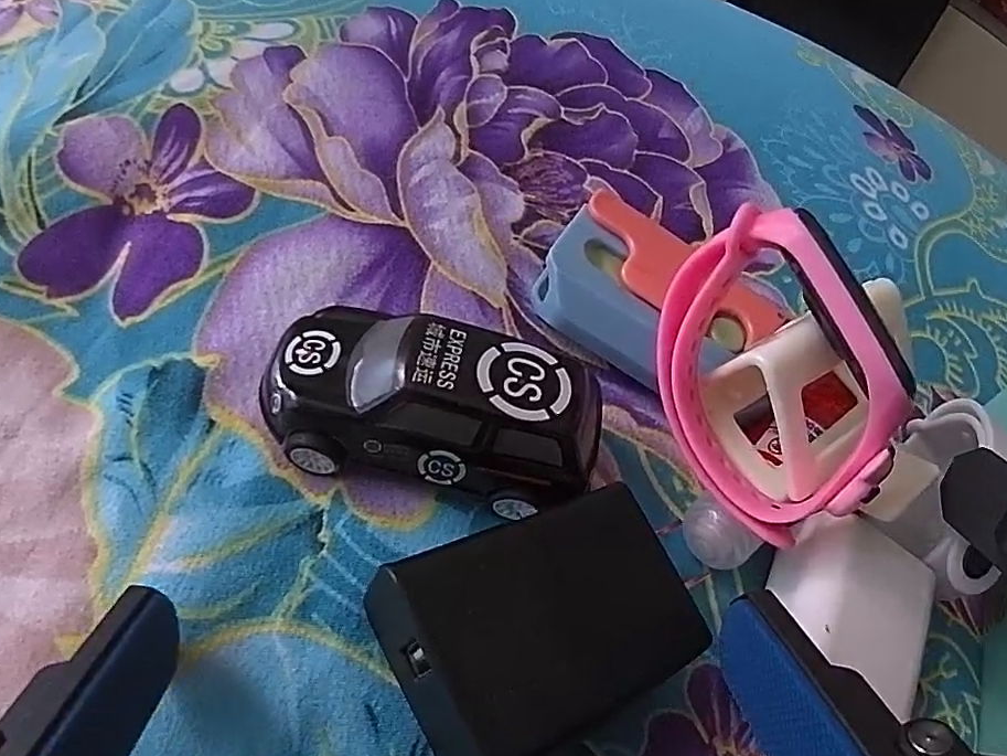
**Question:** If the robot exchanged the positions of the white gadget and the black toy car, would the black toy car appear on the right or left of the white gadget?
**Answer:** right

**Question:** Is there more horizontal room between the white gadget and the left edge of the photo than between it and the right edge?
**Answer:** yes

